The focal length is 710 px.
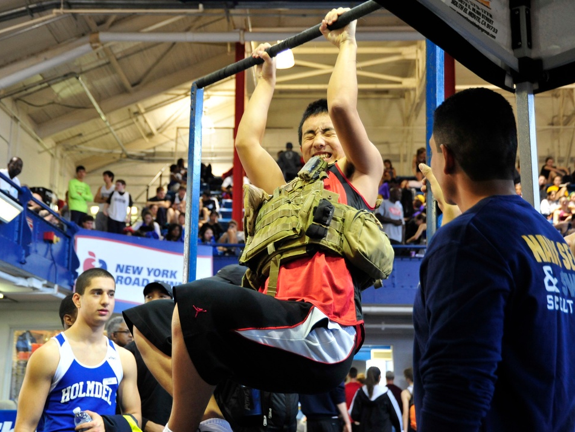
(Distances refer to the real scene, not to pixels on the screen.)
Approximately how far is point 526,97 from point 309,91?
62.2 feet

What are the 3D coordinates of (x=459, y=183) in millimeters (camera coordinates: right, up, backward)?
(402, 75, -1644)

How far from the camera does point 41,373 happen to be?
338 cm

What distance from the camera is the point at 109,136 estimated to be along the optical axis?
2113 cm

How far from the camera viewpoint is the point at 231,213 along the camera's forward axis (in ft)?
58.6

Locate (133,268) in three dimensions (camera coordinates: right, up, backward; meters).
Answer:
(-2.52, -0.85, -11.54)

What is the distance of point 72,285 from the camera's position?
12.4m

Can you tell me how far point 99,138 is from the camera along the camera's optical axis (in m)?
20.9

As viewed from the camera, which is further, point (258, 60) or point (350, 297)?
point (258, 60)

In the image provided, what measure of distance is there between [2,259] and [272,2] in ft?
25.9

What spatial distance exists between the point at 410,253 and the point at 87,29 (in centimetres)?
886

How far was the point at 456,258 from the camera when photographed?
57.3 inches

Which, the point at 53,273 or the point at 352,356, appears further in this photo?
the point at 53,273

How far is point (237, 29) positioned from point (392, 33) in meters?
3.62

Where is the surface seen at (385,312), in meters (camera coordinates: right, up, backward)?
(2.00, -1.97, -14.38)

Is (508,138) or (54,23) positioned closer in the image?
(508,138)

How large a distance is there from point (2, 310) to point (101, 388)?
39.2ft

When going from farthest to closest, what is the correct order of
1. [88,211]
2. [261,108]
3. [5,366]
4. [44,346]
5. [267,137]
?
[267,137], [88,211], [5,366], [44,346], [261,108]

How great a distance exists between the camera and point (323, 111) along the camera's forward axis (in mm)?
2556

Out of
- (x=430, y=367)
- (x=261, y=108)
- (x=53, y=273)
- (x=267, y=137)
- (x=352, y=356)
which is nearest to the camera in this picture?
(x=430, y=367)

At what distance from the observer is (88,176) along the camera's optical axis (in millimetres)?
21677

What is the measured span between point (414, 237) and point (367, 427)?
697 centimetres

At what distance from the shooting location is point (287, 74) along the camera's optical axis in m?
20.1
